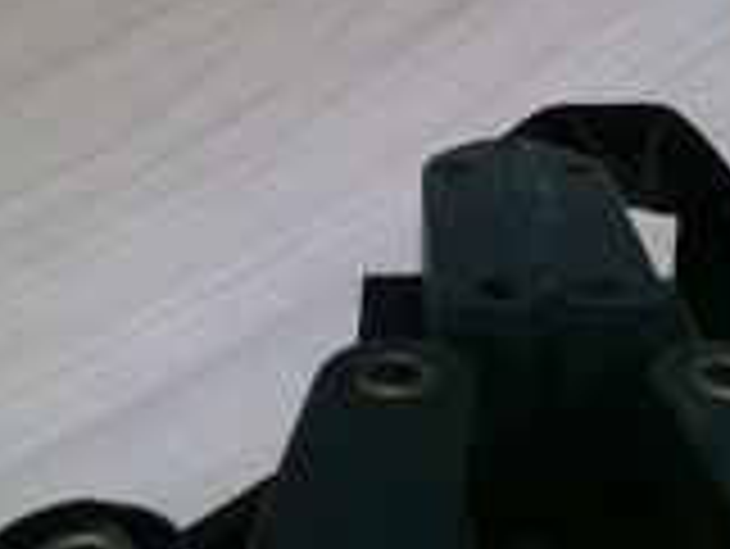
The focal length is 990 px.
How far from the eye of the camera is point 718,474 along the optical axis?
0.065 meters

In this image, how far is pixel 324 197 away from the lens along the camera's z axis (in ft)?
0.923

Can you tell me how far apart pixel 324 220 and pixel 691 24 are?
0.122 metres

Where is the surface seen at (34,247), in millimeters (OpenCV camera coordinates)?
(-95, -8, 292)

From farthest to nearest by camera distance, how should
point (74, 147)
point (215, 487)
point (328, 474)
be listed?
point (74, 147) > point (215, 487) > point (328, 474)

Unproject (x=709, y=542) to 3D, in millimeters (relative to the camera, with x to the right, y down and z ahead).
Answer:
(23, 18, 65)

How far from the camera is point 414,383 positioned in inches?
3.10

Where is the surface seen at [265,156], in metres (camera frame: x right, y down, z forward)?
(-0.028, -0.035, 0.290)

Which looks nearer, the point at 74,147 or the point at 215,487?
the point at 215,487

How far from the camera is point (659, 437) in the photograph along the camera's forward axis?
0.243 ft

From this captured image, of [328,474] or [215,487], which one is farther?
[215,487]

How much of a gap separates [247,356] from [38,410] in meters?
0.058

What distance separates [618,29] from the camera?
0.285m

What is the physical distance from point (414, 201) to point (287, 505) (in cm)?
21.6

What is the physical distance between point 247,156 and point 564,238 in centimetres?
20.3

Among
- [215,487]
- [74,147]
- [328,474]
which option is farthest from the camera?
[74,147]

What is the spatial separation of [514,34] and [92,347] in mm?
151

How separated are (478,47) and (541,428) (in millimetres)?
218

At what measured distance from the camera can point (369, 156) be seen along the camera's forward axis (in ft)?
0.931

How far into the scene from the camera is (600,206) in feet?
0.352

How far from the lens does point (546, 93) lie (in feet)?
0.921

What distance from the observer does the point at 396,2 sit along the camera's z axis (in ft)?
0.990
